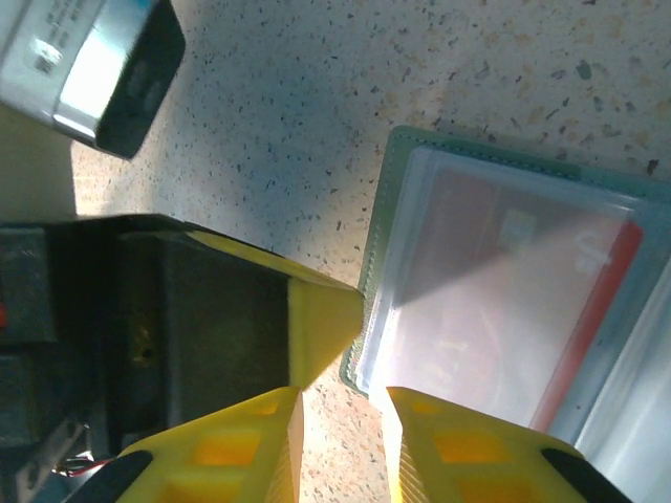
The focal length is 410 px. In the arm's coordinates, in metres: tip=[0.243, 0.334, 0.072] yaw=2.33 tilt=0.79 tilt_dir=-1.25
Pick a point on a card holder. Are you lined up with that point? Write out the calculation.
Card holder: pixel (493, 313)
Spot straight below the gripper: (447, 348)
Gap right in the image ≈ 0.014 m
Gap up in the image ≈ 0.014 m
Image right, in the arm's axes = (cos(yaw), sin(yaw)) = (cos(2.33), sin(2.33)) = (-0.688, 0.725)
Image up, in the arm's axes = (-sin(yaw), cos(yaw)) = (-0.725, -0.688)
Move = gap right · image right + gap up · image up = 0.014 · (-0.688, 0.725) + 0.014 · (-0.725, -0.688) = (-0.020, 0.001) m
New position = tip + move = (0.243, 0.334) + (-0.020, 0.001) = (0.223, 0.335) m
Length of the move = √((-0.020)² + 0.001²) = 0.02002 m
Lined up (within 0.02 m)? 0.02002 ≥ 0.02, so no
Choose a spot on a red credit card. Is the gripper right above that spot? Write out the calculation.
Red credit card: pixel (600, 304)
Spot straight below the gripper: (447, 348)
Gap right in the image ≈ 0.040 m
Gap up in the image ≈ 0.021 m
Image right, in the arm's axes = (cos(yaw), sin(yaw)) = (cos(2.33), sin(2.33)) = (-0.688, 0.725)
Image up, in the arm's axes = (-sin(yaw), cos(yaw)) = (-0.725, -0.688)
Move = gap right · image right + gap up · image up = 0.040 · (-0.688, 0.725) + 0.021 · (-0.725, -0.688) = (-0.043, 0.015) m
New position = tip + move = (0.243, 0.334) + (-0.043, 0.015) = (0.200, 0.349) m
Length of the move = √((-0.043)² + 0.015²) = 0.046 m
Lined up (within 0.02 m)? 0.046 ≥ 0.02, so no
